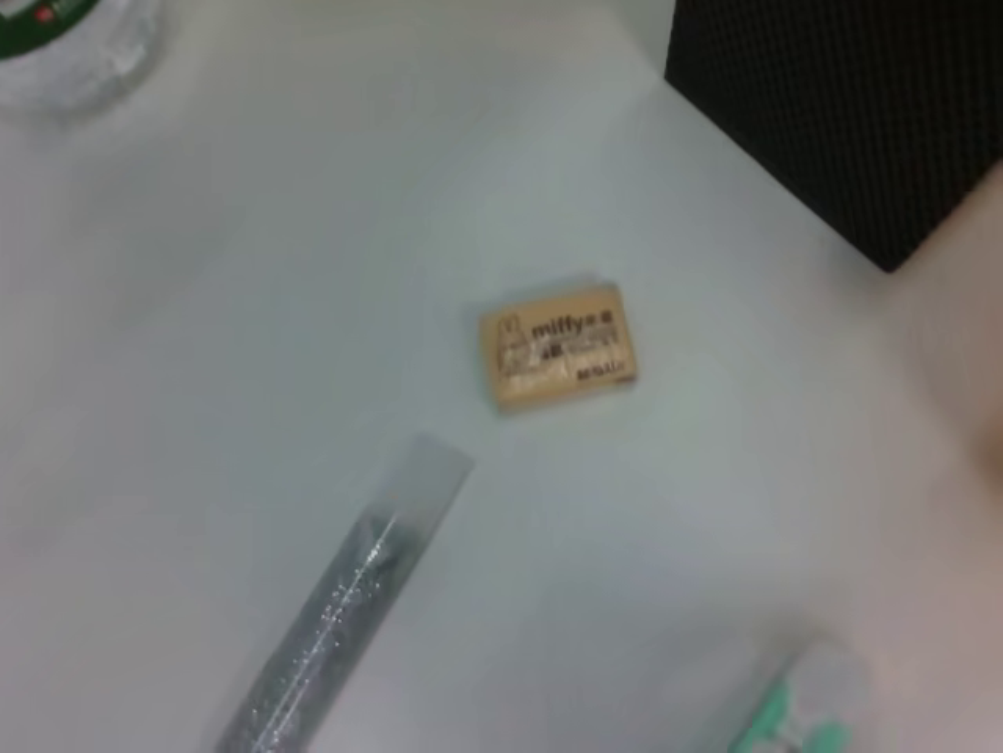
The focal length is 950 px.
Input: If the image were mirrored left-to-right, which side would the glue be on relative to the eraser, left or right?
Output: Right.
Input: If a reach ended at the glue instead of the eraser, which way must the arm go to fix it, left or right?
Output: Right.
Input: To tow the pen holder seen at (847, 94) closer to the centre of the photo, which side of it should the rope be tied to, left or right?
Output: Left.
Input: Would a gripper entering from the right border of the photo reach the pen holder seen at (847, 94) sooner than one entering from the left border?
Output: Yes.
